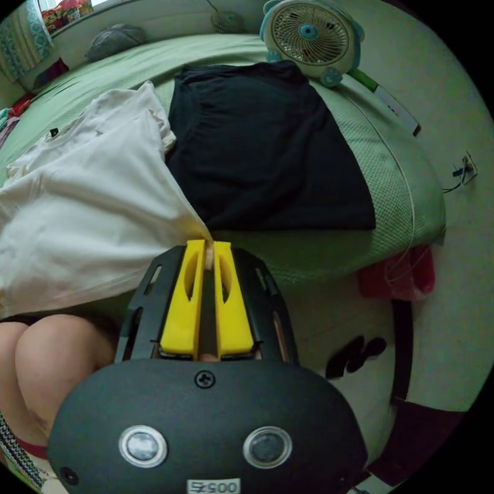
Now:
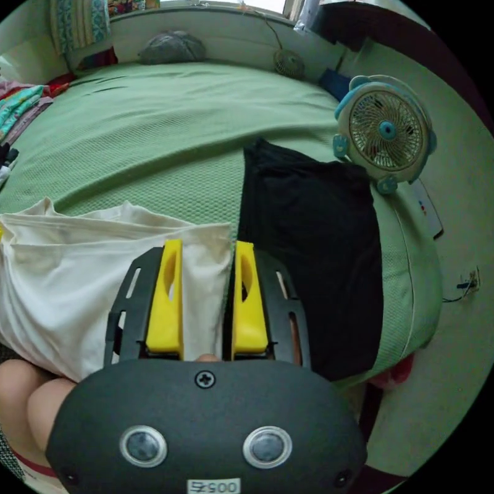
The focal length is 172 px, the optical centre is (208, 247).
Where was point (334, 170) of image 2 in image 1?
[260, 68]
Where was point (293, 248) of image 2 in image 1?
[219, 114]
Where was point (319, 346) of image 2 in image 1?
[275, 182]
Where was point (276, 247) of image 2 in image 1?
[202, 116]
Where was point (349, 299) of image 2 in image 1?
[304, 147]
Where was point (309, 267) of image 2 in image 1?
[240, 123]
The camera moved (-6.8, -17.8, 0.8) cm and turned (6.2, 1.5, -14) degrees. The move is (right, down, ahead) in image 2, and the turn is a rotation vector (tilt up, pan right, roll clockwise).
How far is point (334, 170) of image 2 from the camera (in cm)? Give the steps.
Same point in image 1: (260, 68)
Lens distortion: too large to triangulate
Estimated depth: about 29.8 cm
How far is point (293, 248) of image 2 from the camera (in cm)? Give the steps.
Same point in image 1: (219, 114)
Lens distortion: too large to triangulate
Estimated depth: about 24.2 cm
